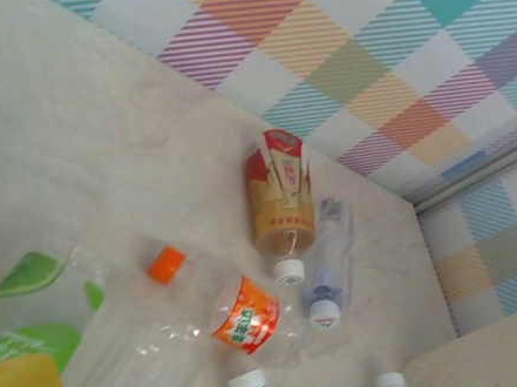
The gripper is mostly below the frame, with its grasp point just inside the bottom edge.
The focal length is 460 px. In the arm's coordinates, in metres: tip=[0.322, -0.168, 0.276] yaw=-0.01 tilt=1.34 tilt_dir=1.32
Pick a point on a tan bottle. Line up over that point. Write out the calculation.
Tan bottle: at (285, 203)
Where the gripper would land: below the image
Gap right in the image ≈ 0.181 m
Gap up in the image ≈ 0.309 m
Image right, in the arm's axes = (cos(yaw), sin(yaw)) = (cos(-0.01), sin(-0.01)) = (1.000, -0.010)
Image up, in the arm's axes = (-sin(yaw), cos(yaw)) = (0.010, 1.000)
Move = gap right · image right + gap up · image up = 0.181 · (1.000, -0.010) + 0.309 · (0.010, 1.000) = (0.184, 0.307) m
Target = tip + move = (0.322, -0.168) + (0.184, 0.307) = (0.506, 0.139) m
Length of the move = √(0.184² + 0.307²) = 0.358 m
Lined up to begin with (within 0.02 m)? 0.358 ≥ 0.02, so no
